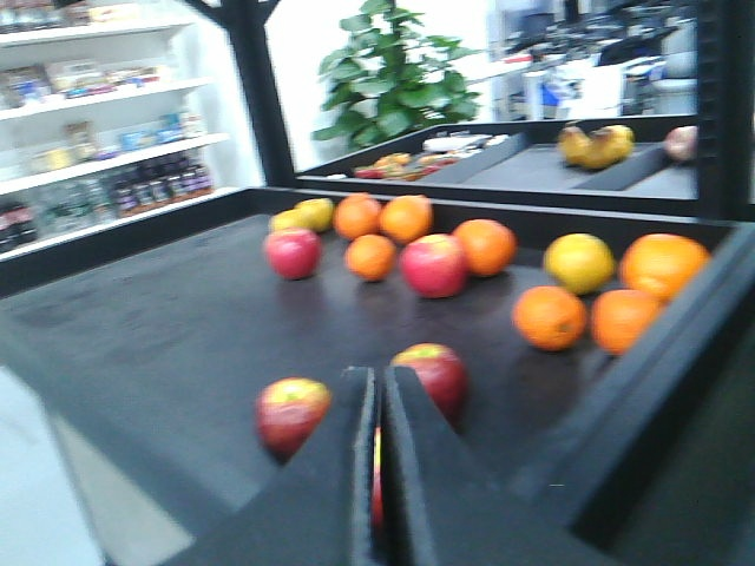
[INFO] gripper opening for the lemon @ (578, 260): 3.4 inches
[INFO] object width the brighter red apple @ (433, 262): 3.7 inches
